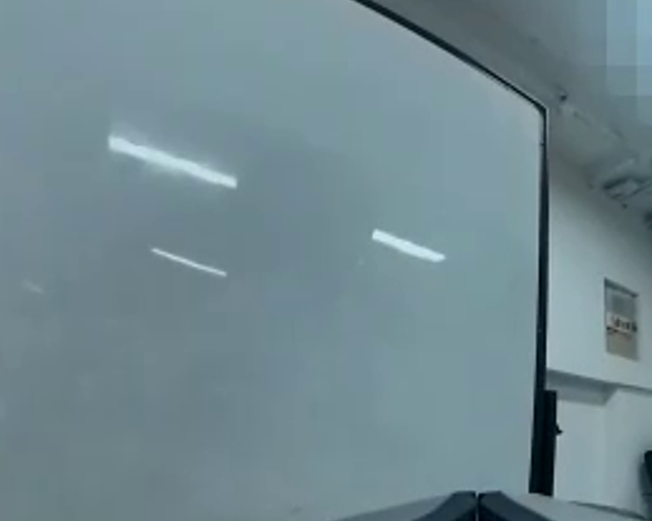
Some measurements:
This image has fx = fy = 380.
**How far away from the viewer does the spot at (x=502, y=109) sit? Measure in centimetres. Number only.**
67.2

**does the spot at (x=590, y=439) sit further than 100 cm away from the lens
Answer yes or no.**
Yes

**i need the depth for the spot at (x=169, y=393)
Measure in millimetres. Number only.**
411

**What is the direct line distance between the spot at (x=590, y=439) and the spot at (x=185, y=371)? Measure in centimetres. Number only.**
261.7

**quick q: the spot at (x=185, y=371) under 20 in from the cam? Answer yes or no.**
Yes

